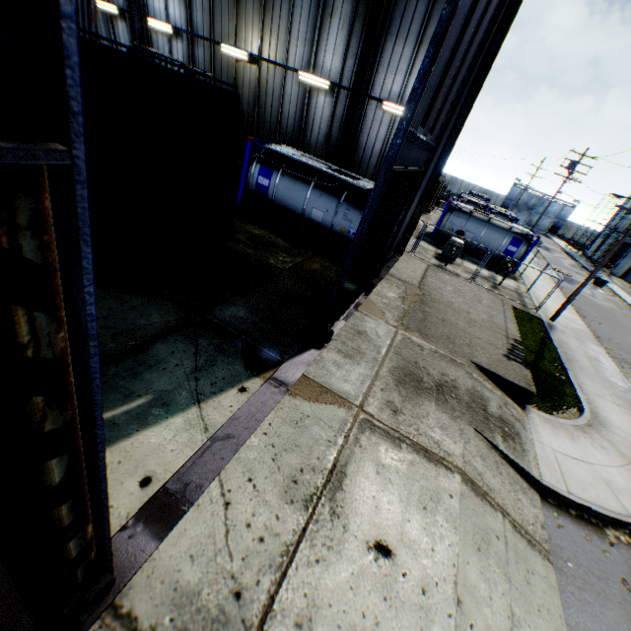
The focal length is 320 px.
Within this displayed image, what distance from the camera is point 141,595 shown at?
3.44m

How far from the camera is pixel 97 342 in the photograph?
1.68m

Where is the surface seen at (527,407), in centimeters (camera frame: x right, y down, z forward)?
(652, 283, 969)

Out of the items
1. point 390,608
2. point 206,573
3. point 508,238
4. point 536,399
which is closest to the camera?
point 206,573

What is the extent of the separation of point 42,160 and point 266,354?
6.31 metres

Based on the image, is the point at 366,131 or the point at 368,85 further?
the point at 366,131

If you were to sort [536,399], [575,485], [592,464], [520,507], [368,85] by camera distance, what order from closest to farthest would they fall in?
[520,507], [575,485], [592,464], [536,399], [368,85]

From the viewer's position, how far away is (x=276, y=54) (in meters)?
14.7

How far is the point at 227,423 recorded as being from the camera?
5422 millimetres

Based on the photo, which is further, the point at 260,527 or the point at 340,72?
the point at 340,72

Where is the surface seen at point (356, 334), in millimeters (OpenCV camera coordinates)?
(1182, 556, 9117)

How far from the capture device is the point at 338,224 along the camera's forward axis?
1360 cm

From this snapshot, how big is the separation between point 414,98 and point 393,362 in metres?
5.92

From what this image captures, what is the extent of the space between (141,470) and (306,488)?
242 centimetres

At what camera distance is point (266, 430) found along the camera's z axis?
221 inches

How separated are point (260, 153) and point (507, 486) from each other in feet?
48.8

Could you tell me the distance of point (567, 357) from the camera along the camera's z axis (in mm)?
13906

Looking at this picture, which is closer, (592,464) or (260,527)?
(260,527)

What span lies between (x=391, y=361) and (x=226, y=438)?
4957 millimetres

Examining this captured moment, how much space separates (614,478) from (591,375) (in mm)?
6377

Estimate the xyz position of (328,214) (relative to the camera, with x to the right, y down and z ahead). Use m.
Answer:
(0.57, -4.36, 13.62)

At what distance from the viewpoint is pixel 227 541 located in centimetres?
408

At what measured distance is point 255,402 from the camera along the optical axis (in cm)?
597
